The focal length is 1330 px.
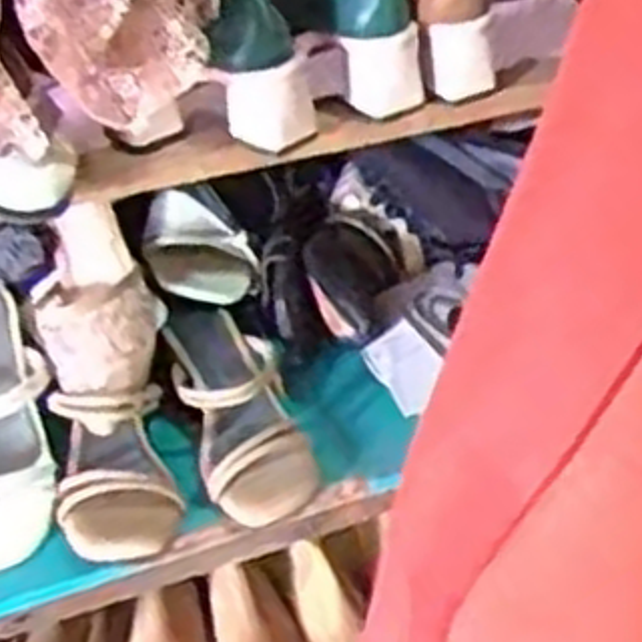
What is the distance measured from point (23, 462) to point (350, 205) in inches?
13.89

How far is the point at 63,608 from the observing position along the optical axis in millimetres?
975

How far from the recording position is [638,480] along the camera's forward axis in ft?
2.74

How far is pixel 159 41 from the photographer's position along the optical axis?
836mm

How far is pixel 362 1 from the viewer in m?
0.93

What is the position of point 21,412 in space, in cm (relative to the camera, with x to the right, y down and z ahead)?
(-21.8, 6.6, 99.8)

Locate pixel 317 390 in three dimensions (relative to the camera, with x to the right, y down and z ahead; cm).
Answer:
(-0.2, 5.6, 107.8)

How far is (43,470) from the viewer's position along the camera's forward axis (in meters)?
0.99

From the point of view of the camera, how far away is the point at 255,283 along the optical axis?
1.11 metres

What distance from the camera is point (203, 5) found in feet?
2.78

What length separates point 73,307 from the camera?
1006 millimetres

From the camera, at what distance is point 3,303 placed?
1.03 meters

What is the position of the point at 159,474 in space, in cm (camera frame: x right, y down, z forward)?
(-11.6, 11.1, 98.2)

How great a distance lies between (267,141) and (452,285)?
231 millimetres
